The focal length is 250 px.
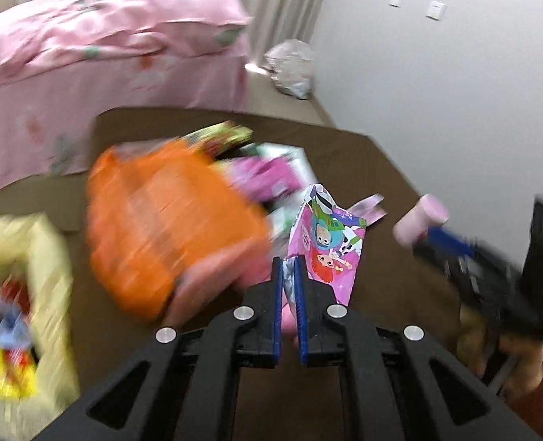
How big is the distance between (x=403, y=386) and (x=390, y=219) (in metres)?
0.32

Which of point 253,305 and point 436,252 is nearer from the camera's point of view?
point 253,305

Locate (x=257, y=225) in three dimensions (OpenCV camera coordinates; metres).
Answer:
(-0.011, 0.004, 0.180)

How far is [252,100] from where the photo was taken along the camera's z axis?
1.49 m

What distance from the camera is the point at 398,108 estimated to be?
90.5 centimetres

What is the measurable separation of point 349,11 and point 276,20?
724mm

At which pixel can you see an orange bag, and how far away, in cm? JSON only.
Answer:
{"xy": [168, 230], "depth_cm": 15.8}

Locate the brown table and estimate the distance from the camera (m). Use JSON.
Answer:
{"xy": [349, 149], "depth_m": 0.441}

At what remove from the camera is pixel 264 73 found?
188.1cm

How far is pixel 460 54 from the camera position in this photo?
0.53m

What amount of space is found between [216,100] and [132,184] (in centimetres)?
32.0

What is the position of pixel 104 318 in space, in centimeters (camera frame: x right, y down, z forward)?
(-12.6, 7.5, 14.4)

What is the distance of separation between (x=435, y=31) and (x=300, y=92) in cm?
113.2

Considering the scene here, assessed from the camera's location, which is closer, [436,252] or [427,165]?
[436,252]

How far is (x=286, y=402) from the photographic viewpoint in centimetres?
14.8

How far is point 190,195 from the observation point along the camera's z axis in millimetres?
179

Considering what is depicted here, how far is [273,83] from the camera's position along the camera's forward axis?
1742 mm

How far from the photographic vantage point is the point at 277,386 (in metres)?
0.16

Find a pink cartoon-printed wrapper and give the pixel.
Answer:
[329,238]

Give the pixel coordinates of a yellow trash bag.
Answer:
(19,303)

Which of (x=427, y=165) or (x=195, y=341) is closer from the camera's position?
(x=195, y=341)
